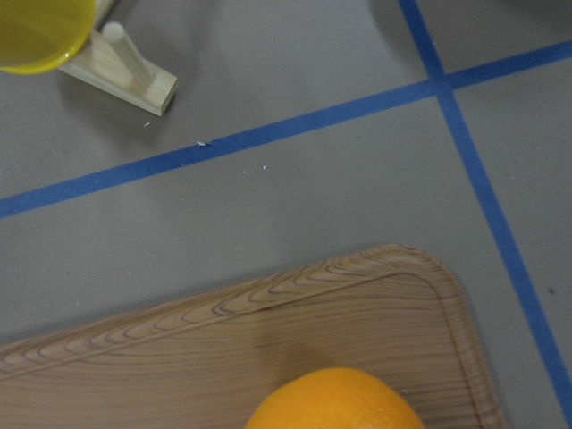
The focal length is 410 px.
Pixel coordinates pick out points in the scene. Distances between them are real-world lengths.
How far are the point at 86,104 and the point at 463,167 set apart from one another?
0.674 ft

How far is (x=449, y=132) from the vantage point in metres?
0.226

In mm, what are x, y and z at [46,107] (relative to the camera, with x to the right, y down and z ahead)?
(-128, -58, 222)

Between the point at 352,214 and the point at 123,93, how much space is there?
132mm

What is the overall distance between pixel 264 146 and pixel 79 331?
127 mm

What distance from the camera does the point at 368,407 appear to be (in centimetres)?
15.7

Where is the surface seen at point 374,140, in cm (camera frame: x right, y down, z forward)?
(4.8, -4.1, 22.3)

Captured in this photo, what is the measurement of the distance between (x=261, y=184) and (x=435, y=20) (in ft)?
0.456

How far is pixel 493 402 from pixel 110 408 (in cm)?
17.5

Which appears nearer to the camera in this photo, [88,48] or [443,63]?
[88,48]

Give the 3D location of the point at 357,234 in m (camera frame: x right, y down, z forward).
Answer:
(0.037, 0.009, 0.214)

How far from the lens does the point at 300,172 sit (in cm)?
21.9

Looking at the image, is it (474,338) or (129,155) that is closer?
(474,338)

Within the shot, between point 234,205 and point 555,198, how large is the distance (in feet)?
0.560

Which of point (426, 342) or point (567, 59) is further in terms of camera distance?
point (567, 59)

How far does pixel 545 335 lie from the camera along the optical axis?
208 mm

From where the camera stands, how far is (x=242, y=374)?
0.189 m

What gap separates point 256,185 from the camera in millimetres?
218

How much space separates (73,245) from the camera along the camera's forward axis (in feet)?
0.689

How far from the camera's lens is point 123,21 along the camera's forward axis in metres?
0.231

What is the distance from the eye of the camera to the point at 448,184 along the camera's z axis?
22.0 cm
